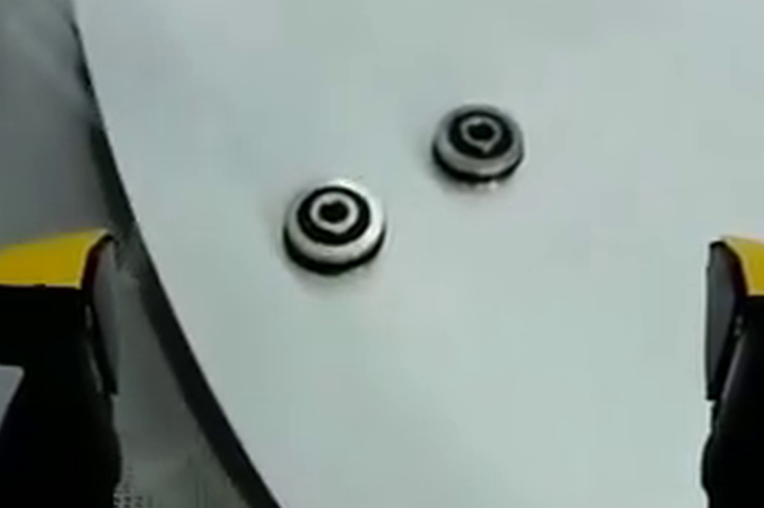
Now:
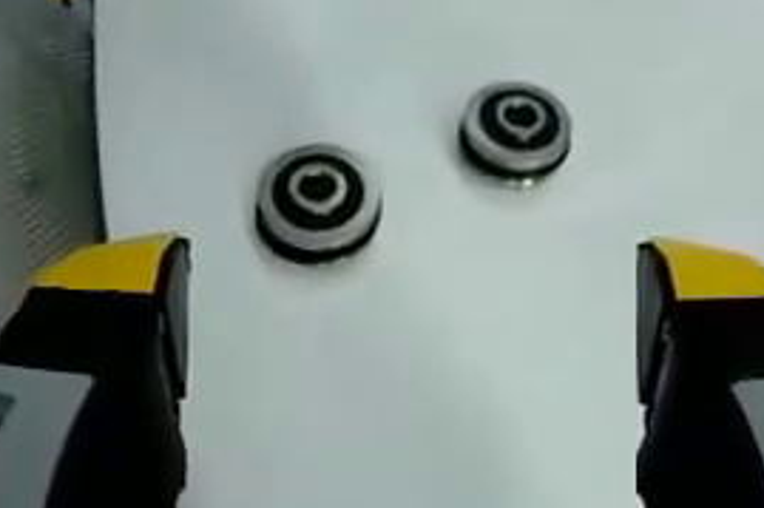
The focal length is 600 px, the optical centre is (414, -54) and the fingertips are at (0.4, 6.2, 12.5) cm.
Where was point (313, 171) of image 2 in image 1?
[329, 199]
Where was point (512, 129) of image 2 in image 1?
[475, 143]
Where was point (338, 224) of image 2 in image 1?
[353, 240]
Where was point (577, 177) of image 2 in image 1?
[534, 176]
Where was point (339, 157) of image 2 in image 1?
[345, 186]
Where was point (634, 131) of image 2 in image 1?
[576, 132]
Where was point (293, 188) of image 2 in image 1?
[314, 214]
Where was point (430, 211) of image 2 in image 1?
[421, 220]
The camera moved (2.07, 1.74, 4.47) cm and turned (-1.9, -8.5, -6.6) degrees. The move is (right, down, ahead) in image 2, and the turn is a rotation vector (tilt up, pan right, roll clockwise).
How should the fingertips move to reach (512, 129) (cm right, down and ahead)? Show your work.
Same point in image 1: (475, 143)
Lens distortion: small
Corrected for the turn = (475, 143) rotated by (1.9, 8.5, 6.6) degrees = (543, 136)
Shift in x = 543 - 512 = 31 px
Pixels from centre = 543 - 414 = 129 px
Depth = (focal length × move right - pixels from centre × move ahead) / shift = (600 × 2.07 - 129 × 4.47) / 31 = (1242 - 576.63) / 31 = 665.37 / 31 = 21.5 cm
Right of the camera ≈ 3.6 cm
Down from the camera ≈ 6.8 cm
Offset = (right, down, depth) - fingertips = (3.6, 6.8, 21.5) - (0.4, 6.2, 12.5) = (3.2, 0.6, 9.0) cm
Would the fingertips close on that exact spot? no
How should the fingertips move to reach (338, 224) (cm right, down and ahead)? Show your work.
Same point in image 1: (353, 240)
Lens distortion: noticeable, but triangulation still works here
Corrected for the turn = (353, 240) rotated by (1.9, 8.5, 6.6) degrees = (411, 210)
Shift in x = 411 - 338 = 73 px
Pixels from centre = 411 - 414 = -3 px
Depth = (focal length × move right - pixels from centre × move ahead) / shift = (600 × 2.07 - (-3) × 4.47) / 73 = (1242 - (-13.41)) / 73 = 1255.41 / 73 = 17.2 cm
Right of the camera ≈ -2.3 cm
Down from the camera ≈ 8.8 cm
Offset = (right, down, depth) - fingertips = (-2.3, 8.8, 17.2) - (0.4, 6.2, 12.5) = (-2.7, 2.6, 4.7) cm
Would the fingertips close on that exact spot? no
